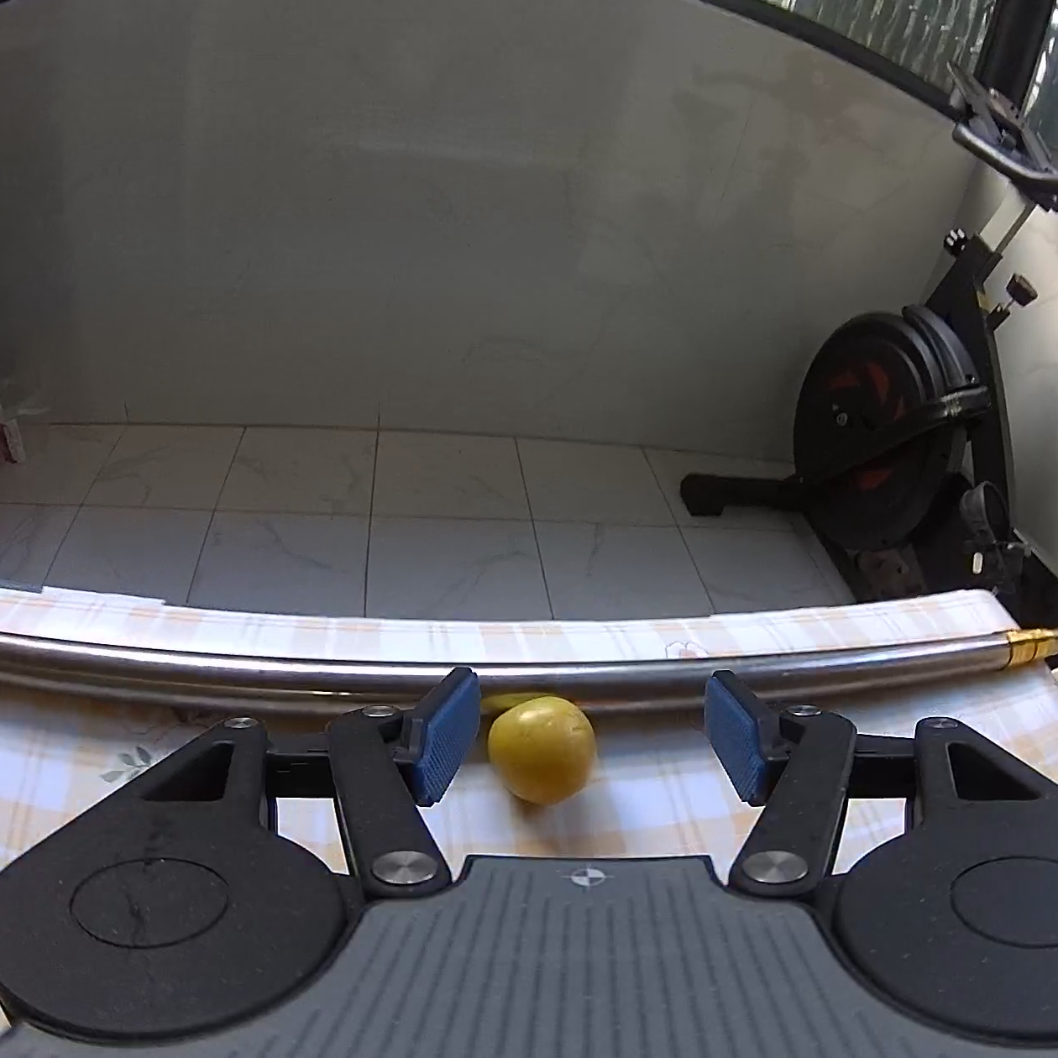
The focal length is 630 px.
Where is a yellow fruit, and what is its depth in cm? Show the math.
Pixel: (539, 760)
Edges: (486, 754), (596, 742)
Span in pixels = √((596 - 486)² + (754 - 742)²) = 111 px
Physical span ≈ 4.7 cm
Distance = focal length · physical span / span in pixels = 630 · 4.7 / 111 = 26.7 cm
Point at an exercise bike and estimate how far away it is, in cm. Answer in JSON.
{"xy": [893, 437], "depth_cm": 101.3}
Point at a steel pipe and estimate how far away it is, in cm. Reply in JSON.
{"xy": [223, 671], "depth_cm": 24.7}
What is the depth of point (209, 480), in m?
1.05
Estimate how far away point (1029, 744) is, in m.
0.35
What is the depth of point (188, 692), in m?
0.24
